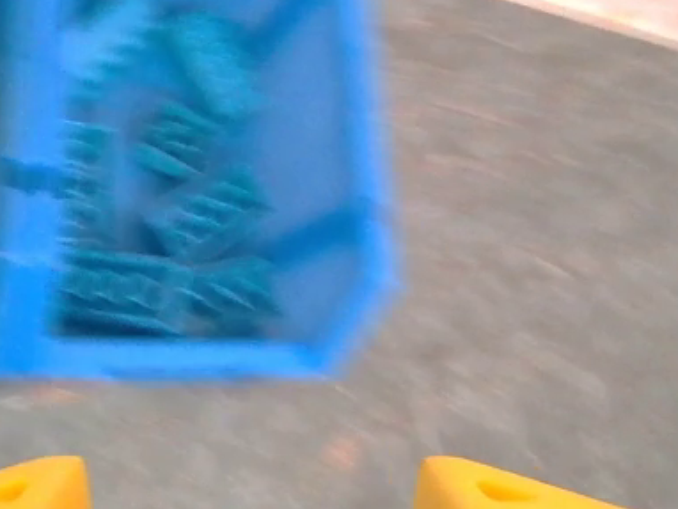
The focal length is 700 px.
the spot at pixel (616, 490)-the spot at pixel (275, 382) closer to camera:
The spot at pixel (275, 382).
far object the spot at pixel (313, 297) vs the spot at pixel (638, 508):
The spot at pixel (638, 508).
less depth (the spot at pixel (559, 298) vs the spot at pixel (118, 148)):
The spot at pixel (118, 148).
